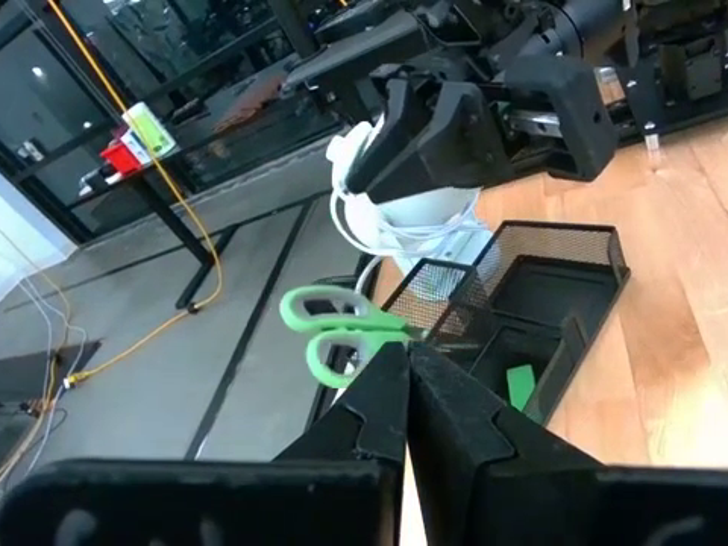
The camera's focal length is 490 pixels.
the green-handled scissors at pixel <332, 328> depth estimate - 1.1 feet
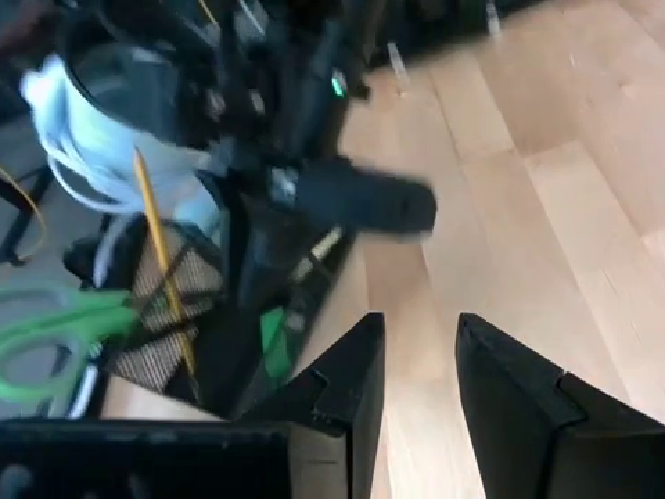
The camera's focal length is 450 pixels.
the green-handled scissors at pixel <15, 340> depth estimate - 0.8 feet
